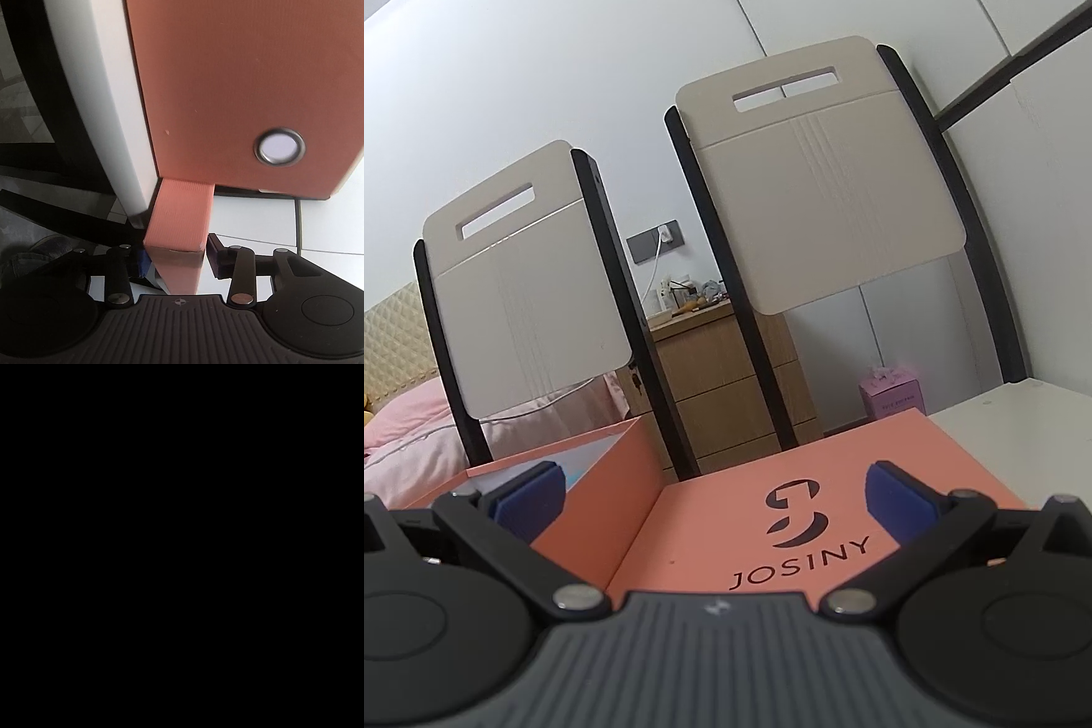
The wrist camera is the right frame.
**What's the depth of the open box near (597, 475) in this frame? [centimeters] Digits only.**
38.8

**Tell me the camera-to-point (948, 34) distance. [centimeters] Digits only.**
39.7

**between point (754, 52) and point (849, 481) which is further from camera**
point (754, 52)

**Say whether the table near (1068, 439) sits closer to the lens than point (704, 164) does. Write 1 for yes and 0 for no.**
1

